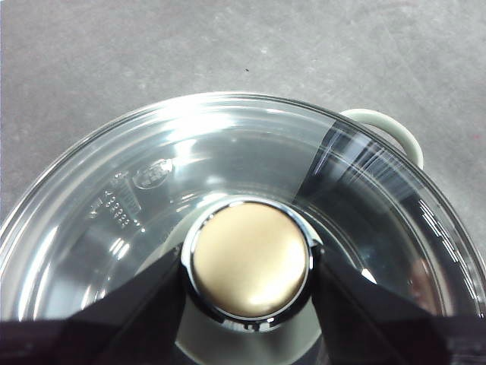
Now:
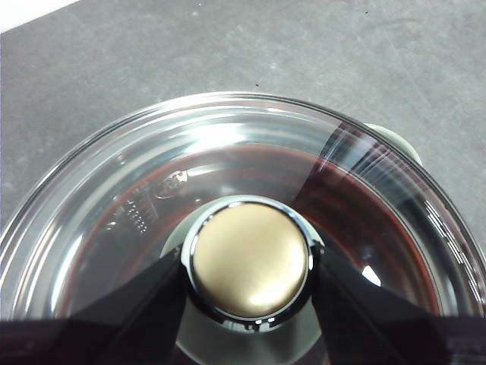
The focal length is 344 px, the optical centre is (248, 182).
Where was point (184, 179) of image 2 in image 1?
[169, 168]
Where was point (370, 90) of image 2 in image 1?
[364, 76]
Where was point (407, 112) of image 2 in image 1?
[402, 100]
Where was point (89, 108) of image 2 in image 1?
[69, 93]
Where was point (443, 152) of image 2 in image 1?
[439, 141]
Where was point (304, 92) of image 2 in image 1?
[297, 78]
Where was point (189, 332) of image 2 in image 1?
moved
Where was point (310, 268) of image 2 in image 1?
moved
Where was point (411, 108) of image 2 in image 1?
[407, 95]
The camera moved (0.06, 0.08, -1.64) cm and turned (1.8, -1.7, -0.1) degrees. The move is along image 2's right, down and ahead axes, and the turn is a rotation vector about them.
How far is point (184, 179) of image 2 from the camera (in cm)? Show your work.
Match in image 1: (169, 168)
Lens distortion: small
Without the rotation = (169, 168) rotated by (-1.8, 1.7, 0.1) degrees = (180, 179)
Parallax in x = 180 − 184 = -4 px, too small to triangulate
Depth by eye ≈ 19.2 cm
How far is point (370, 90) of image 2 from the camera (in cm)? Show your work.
Match in image 1: (364, 76)
Lens distortion: small
Without the rotation = (364, 76) rotated by (-1.8, 1.7, 0.1) degrees = (375, 87)
Parallax in x = 375 − 370 = 5 px, too small to triangulate
Depth by eye ≈ 44.6 cm
